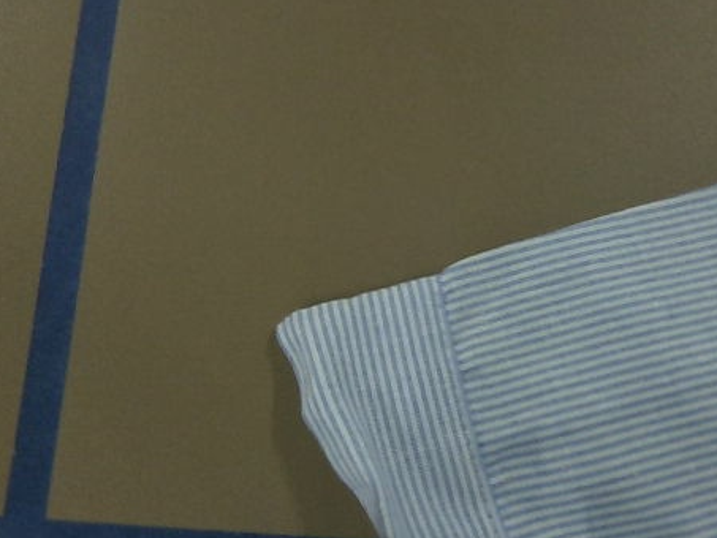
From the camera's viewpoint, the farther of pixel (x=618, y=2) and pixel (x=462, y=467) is pixel (x=618, y=2).
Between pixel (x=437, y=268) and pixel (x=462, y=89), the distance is 50 mm.
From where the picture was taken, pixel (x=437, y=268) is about 191 mm away.
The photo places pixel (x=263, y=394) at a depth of 186 mm.
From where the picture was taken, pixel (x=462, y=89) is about 198 mm away.
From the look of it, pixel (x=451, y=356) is 181 mm from the camera.
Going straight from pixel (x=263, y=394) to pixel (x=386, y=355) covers 33 mm.
